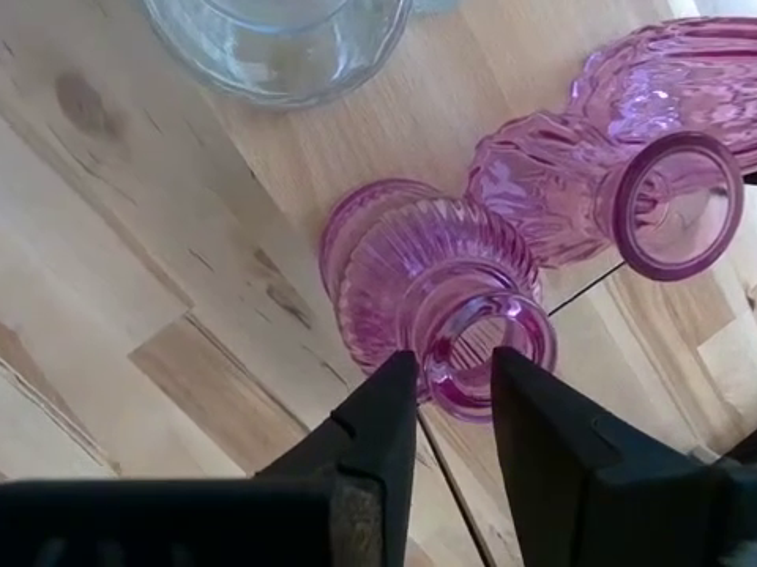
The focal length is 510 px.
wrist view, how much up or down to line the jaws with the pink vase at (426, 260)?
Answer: Up 0.5 inches.
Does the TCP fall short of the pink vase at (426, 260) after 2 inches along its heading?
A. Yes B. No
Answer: B. No
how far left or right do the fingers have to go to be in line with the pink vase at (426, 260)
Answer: Left 0.2 inches.
